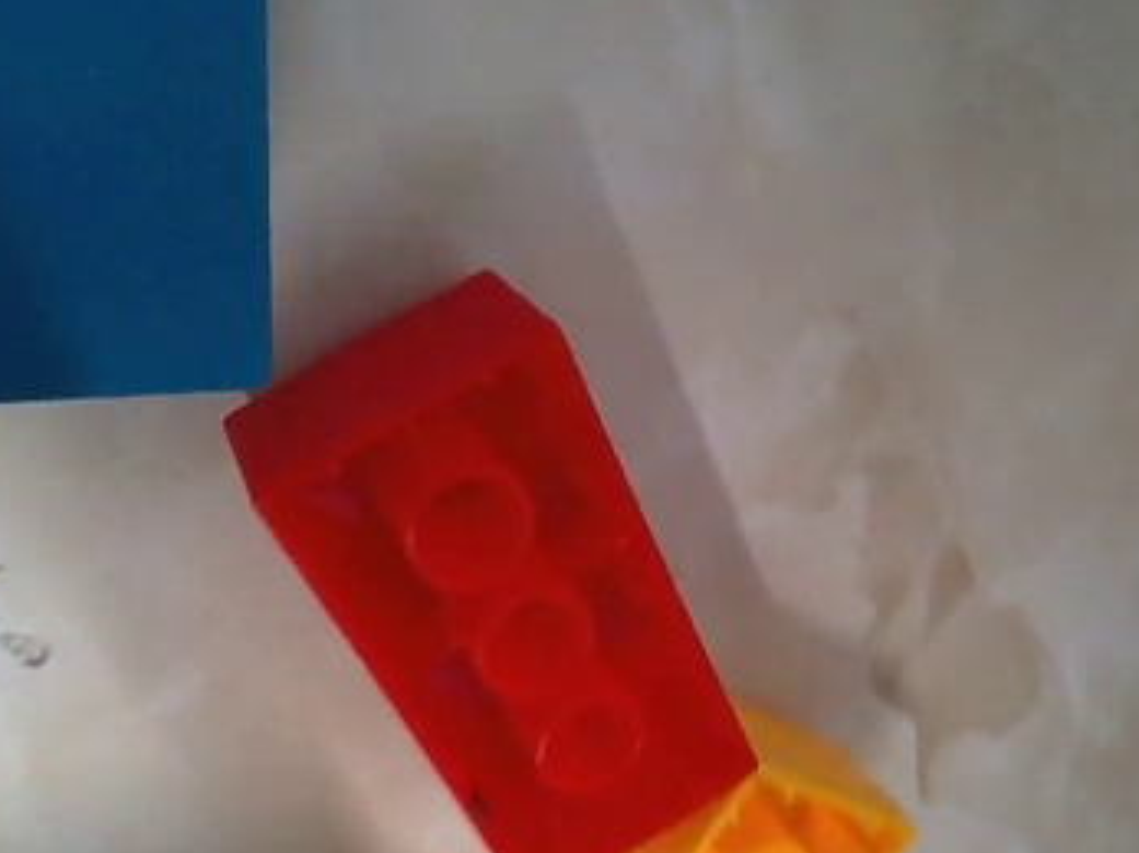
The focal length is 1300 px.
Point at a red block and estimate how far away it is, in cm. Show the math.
Location: (438, 477)
Opposite edges: (372, 668), (638, 505)
Size in pixels = √((638 − 372)² + (668 − 505)²) = 312 px
Real size ≈ 3.1 cm
Distance = focal length × real size ÷ size in pixels = 1300 × 3.1 ÷ 312 = 12.9 cm
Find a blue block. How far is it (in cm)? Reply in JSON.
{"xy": [14, 11], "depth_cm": 8.3}
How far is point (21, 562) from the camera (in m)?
0.132
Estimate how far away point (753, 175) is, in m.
0.143
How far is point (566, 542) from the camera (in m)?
0.131
